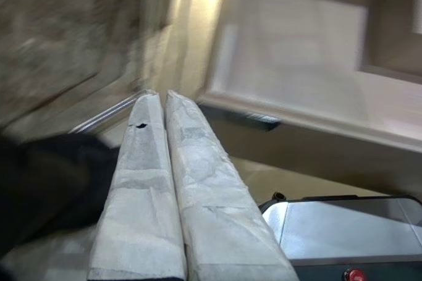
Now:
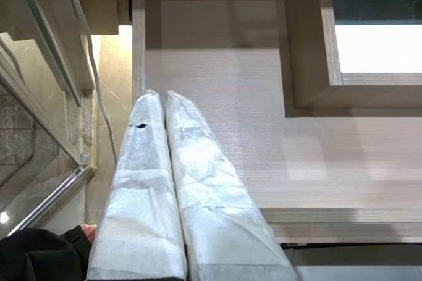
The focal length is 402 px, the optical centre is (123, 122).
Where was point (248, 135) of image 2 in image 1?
[317, 78]
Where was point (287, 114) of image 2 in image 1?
[360, 68]
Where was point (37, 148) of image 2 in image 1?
[104, 67]
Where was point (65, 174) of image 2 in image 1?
[125, 95]
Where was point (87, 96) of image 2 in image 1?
[162, 30]
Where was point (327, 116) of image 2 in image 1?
[396, 78]
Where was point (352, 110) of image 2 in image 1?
out of view
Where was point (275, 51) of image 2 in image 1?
[359, 9]
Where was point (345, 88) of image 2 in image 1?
out of view
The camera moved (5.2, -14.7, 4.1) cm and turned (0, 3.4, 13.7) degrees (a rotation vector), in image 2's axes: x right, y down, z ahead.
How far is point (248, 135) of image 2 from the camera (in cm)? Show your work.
In image 1: (317, 78)
Lens distortion: small
Corrected for the turn = (317, 78) rotated by (0, -3.4, -13.7) degrees = (273, 38)
Shift in y = 38 - 135 = -97 px
Pixels from centre = 38 - 122 = -84 px
Depth = (focal length * move down - pixels from centre * move ahead) / shift = (402 * (-14.7) - (-84) * 4.1) / (-97) = (-5909.4 - (-344.4)) / (-97) = -5565 / (-97) = 57.4 cm
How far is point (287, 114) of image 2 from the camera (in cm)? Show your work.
In image 1: (360, 68)
Lens distortion: small
Corrected for the turn = (360, 68) rotated by (0, -3.4, -13.7) degrees = (310, 20)
Shift in y = 20 - 114 = -94 px
Pixels from centre = 20 - 122 = -102 px
Depth = (focal length * move down - pixels from centre * move ahead) / shift = (402 * (-14.7) - (-102) * 4.1) / (-94) = (-5909.4 - (-418.2)) / (-94) = -5491.2 / (-94) = 58.4 cm
